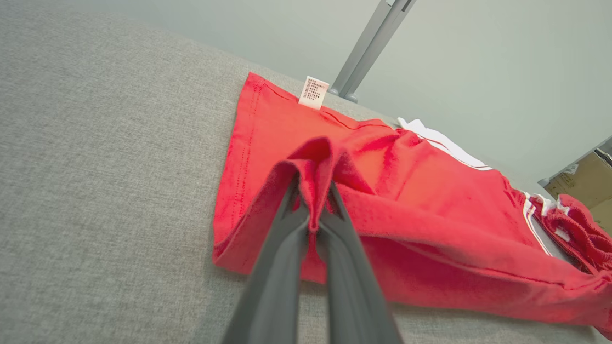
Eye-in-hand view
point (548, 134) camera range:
79.7 cm
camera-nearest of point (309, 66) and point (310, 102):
point (310, 102)
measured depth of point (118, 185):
14.8 cm
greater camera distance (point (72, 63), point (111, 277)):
point (72, 63)
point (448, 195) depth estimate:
27.1 cm
